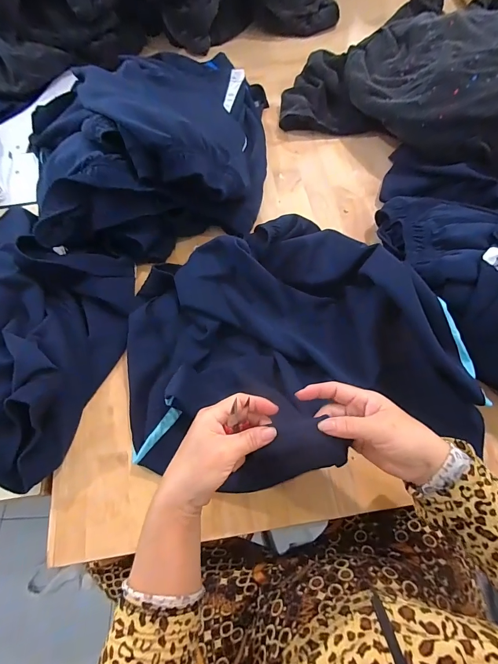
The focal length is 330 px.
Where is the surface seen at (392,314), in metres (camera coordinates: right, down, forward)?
(0.192, -0.024, 0.442)

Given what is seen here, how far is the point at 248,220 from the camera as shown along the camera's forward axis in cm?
59.3

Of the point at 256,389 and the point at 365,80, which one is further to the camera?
the point at 365,80

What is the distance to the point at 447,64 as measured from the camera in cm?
55.4

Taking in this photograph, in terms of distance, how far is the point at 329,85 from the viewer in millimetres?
689

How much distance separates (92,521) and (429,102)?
80.4 centimetres

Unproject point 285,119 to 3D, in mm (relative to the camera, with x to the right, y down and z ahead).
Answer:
(75, -439, 681)

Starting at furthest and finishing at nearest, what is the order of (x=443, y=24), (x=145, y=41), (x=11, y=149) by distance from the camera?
(x=145, y=41) → (x=11, y=149) → (x=443, y=24)

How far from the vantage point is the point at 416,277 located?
410mm

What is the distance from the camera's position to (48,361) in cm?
44.3

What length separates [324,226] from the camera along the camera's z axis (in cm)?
60.0

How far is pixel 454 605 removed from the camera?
36.2 cm

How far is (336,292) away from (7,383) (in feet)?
1.531

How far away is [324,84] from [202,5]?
39.4 centimetres

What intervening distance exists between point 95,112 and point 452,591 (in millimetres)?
812

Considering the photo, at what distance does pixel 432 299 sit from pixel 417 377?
4.12 inches

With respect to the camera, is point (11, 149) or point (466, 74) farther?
point (11, 149)

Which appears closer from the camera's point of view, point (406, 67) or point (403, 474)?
point (403, 474)

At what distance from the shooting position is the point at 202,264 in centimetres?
49.8

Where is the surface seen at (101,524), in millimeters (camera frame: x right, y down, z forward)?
(-186, 242, 417)

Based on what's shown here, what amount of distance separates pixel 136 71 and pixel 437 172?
21.53 inches

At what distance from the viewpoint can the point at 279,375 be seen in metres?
0.463

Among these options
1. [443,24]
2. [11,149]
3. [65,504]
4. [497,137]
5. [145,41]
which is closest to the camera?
[65,504]
